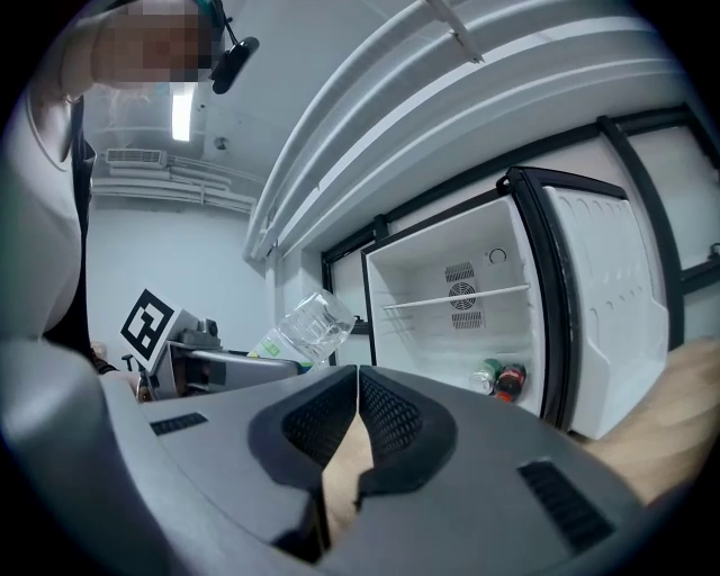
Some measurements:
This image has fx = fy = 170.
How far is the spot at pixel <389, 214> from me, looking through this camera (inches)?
Its depth is about 51 inches.
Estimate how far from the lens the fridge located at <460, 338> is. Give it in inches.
Looks like 18 inches.
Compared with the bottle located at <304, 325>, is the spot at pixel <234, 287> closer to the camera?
no
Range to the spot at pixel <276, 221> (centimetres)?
About 152 centimetres.
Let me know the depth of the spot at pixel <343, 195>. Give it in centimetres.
The spot at pixel <343, 195> sits about 129 centimetres away.
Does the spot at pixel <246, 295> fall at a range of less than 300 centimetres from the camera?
yes
